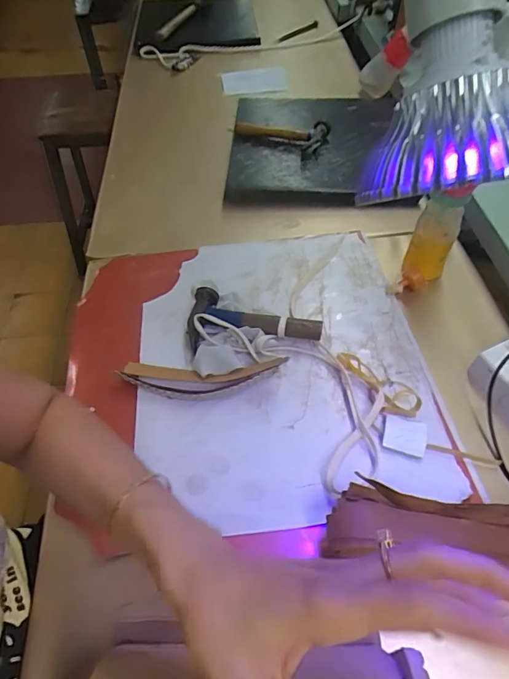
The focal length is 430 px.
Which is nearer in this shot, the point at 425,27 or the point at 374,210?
the point at 425,27

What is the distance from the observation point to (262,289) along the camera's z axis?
568 millimetres

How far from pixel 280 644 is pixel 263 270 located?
0.463 m

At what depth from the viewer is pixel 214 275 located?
0.584 meters

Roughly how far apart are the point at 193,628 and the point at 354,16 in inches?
52.49

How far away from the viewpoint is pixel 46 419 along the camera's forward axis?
0.324 m

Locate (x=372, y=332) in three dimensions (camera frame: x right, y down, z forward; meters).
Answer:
(0.143, -0.009, 0.525)

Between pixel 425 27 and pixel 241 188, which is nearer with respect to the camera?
pixel 425 27

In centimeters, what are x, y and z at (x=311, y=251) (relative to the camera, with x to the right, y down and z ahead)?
(8.0, -12.3, 61.1)

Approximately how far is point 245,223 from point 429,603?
1.878 feet

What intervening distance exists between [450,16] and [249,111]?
68.4cm

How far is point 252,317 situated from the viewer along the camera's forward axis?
20.17 inches

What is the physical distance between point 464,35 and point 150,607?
42.2 cm

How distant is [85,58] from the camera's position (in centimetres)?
209.2

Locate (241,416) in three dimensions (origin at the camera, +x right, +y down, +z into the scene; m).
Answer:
(-0.013, 0.081, 0.459)

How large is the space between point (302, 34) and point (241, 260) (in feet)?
2.595

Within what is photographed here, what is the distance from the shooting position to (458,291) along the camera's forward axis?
1.929ft

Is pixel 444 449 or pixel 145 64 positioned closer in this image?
pixel 444 449

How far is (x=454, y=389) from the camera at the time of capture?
49.0cm

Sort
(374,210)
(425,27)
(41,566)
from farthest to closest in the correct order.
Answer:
(374,210) → (41,566) → (425,27)

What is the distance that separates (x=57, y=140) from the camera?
49.22 inches

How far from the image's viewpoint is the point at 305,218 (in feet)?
2.194

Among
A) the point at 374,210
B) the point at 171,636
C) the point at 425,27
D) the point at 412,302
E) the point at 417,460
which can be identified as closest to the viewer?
the point at 425,27
